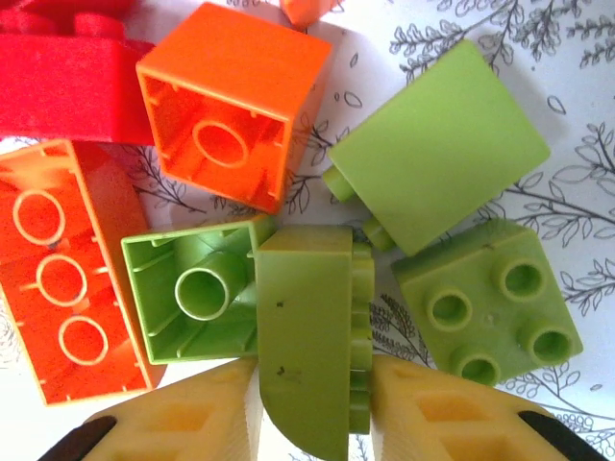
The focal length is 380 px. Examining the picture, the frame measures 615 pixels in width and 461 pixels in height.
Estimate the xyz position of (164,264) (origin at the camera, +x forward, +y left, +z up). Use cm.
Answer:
(9.8, 3.8, -0.9)

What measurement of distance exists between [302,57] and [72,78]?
0.045 m

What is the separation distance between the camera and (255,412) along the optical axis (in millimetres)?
80

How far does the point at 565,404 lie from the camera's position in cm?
10.5

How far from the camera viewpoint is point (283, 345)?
7.7cm

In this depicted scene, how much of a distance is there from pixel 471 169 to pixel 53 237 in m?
0.098

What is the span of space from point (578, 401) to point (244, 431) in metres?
0.095

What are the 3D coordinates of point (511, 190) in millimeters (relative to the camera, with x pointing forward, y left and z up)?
(96, -52, 10)

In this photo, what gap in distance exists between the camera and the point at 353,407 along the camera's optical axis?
0.081 metres

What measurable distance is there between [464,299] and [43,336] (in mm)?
104

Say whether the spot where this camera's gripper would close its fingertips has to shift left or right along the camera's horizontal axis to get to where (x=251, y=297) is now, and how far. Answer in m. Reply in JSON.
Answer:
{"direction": "left", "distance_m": 0.017}

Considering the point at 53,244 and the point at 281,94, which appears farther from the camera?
the point at 53,244

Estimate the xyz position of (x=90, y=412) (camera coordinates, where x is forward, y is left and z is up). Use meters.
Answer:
(0.122, 0.072, -0.060)

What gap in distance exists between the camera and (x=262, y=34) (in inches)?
3.16

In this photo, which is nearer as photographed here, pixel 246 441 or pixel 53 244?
pixel 246 441

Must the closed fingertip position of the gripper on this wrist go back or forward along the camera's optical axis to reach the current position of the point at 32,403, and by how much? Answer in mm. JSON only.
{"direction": "forward", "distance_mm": 31}

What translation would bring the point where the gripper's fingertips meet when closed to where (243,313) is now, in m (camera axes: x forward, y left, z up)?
(0.008, 0.019, 0.013)

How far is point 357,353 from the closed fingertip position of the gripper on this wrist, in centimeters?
1.8

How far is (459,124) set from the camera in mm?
80

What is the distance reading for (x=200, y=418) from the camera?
0.070 meters

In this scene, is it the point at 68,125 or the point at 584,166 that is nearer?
the point at 68,125

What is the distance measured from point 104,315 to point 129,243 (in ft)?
0.075

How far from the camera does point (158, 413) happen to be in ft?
0.218

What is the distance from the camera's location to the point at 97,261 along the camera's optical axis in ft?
0.305

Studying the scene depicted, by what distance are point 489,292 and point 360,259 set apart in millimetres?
29
